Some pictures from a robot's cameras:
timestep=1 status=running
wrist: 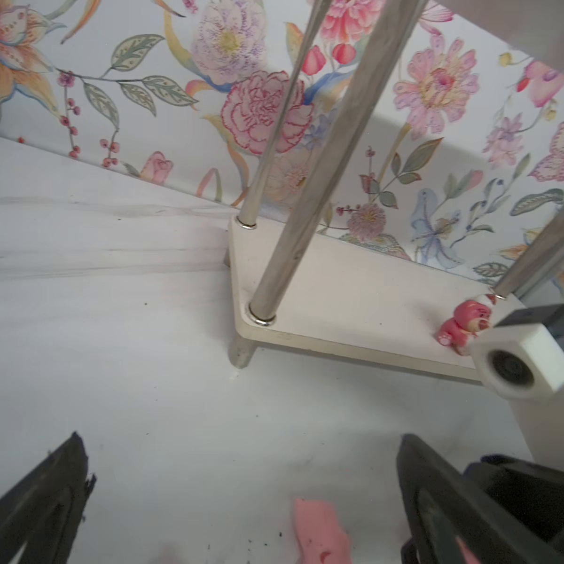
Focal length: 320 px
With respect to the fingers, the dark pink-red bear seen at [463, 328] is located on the right.
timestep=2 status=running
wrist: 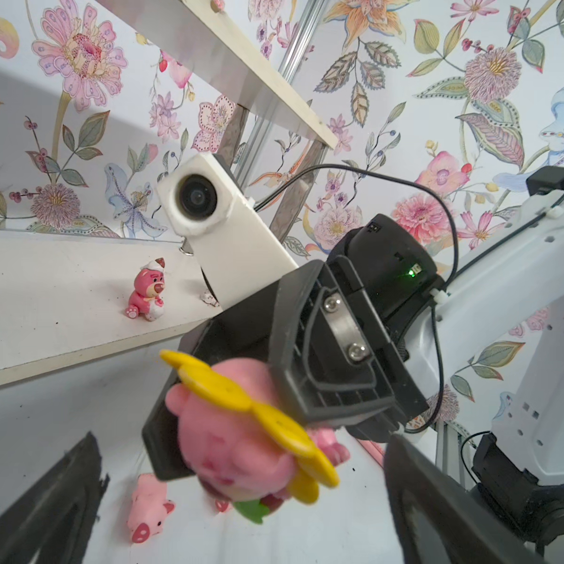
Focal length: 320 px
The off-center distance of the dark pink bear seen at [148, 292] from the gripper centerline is 106 millimetres left.
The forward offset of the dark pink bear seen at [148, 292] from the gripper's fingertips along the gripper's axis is 256 millimetres.
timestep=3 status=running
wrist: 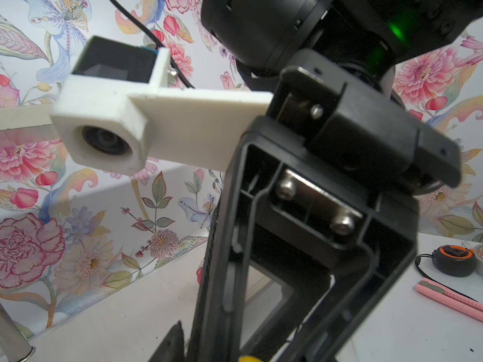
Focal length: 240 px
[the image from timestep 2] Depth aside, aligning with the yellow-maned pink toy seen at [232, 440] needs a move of 2 millimetres left and 22 millimetres up.
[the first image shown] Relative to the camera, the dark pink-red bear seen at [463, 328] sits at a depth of 350 millimetres.
